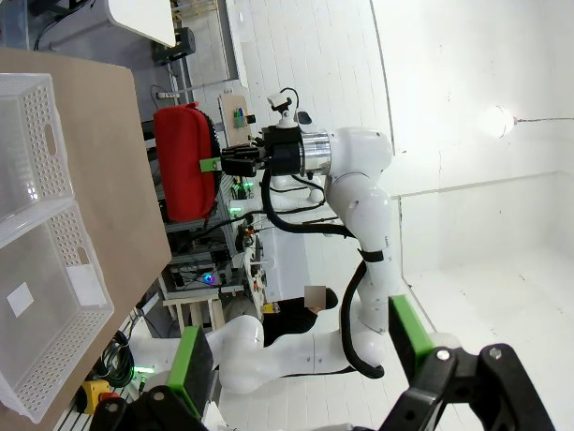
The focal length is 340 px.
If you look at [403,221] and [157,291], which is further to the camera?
[403,221]

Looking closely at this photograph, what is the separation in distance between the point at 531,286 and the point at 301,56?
4.084m

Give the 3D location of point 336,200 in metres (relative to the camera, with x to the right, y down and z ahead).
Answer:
(0.090, -0.026, 0.610)

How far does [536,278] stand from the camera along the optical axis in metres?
3.572

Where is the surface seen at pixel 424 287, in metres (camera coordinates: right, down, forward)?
(1.864, 0.966, 4.285)

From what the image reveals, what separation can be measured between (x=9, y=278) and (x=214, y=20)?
4.092m

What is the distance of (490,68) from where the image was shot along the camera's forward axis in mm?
3519

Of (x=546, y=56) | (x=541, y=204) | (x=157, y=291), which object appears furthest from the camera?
(x=541, y=204)

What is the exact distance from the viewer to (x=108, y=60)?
2158 millimetres

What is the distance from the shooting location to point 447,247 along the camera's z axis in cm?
439.6

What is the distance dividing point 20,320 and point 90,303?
16.4cm

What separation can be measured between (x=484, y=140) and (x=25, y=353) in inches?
185.75

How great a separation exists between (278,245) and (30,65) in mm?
2272

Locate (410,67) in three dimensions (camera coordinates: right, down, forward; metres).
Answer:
(1.502, -1.799, 3.694)

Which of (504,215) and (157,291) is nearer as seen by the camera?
(157,291)

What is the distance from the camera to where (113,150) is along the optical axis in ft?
2.448

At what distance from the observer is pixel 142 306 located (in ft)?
7.651

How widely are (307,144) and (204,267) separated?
231.1cm

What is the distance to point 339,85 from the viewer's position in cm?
389.0

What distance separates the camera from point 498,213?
411.4cm

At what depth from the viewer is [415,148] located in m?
4.031

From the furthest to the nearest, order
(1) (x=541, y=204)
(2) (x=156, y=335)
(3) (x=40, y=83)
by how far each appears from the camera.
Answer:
(1) (x=541, y=204), (2) (x=156, y=335), (3) (x=40, y=83)

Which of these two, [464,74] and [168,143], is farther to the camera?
[464,74]
